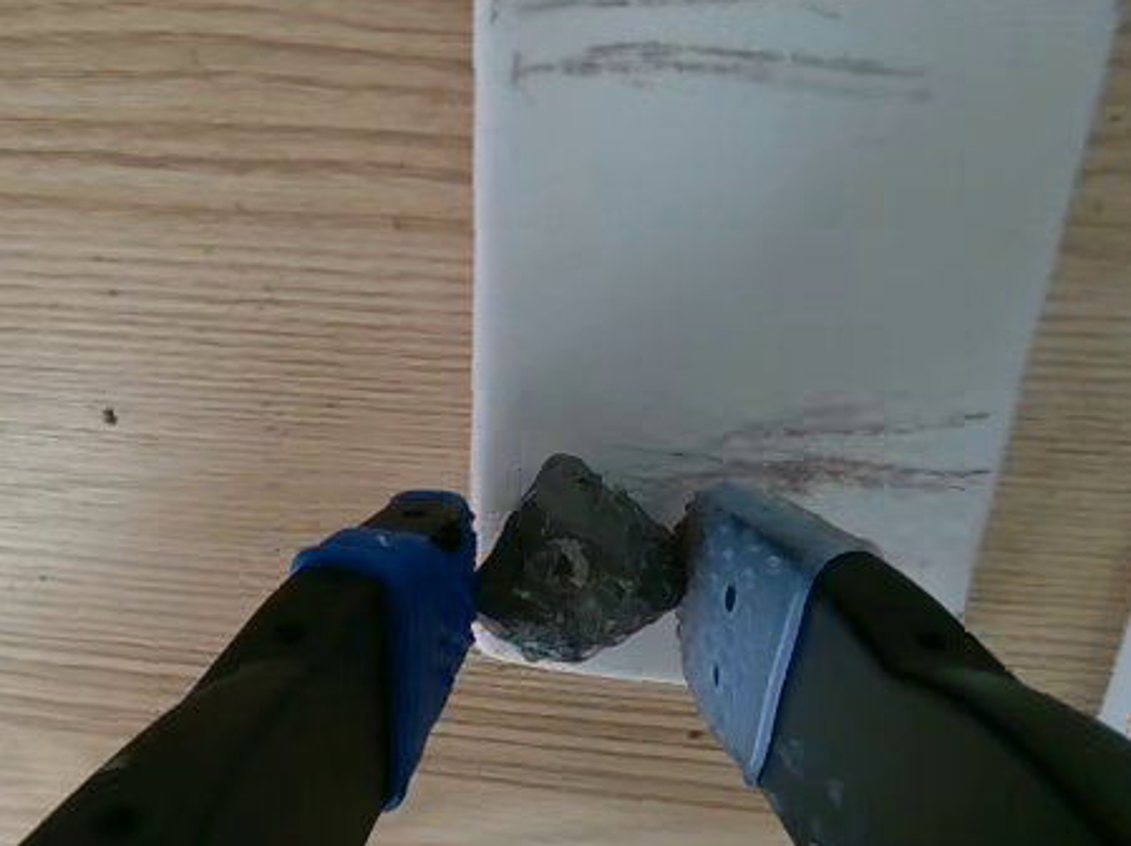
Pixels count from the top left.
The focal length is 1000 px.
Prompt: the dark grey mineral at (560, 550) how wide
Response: 2.3cm.

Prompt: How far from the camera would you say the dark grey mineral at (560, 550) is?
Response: 12.6cm.

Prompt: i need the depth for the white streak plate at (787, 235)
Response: 10.3cm.

